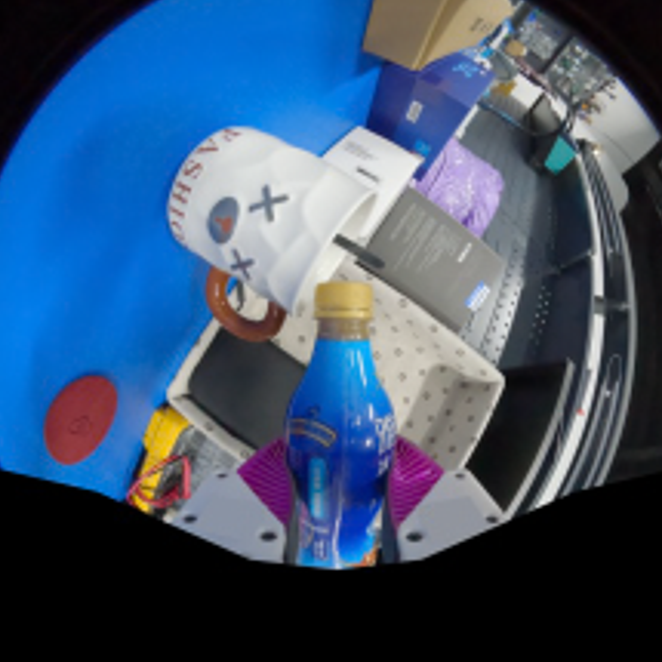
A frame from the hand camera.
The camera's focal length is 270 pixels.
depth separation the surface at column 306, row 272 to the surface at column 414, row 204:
0.22 m.
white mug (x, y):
column 244, row 204
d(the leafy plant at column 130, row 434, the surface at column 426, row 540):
Not in frame.
